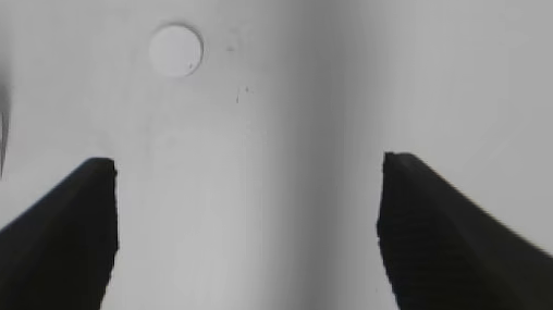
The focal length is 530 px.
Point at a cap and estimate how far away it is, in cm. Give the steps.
Location: (174, 50)
Edges: (148, 50), (204, 50)
Span in pixels = 204 - 148 = 56 px
Real span: about 4.1 cm
Distance = focal length * real span / span in pixels = 530 * 4.1 / 56 = 38.8 cm
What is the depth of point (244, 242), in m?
0.389
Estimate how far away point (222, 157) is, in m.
0.389
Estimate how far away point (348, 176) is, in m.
0.389
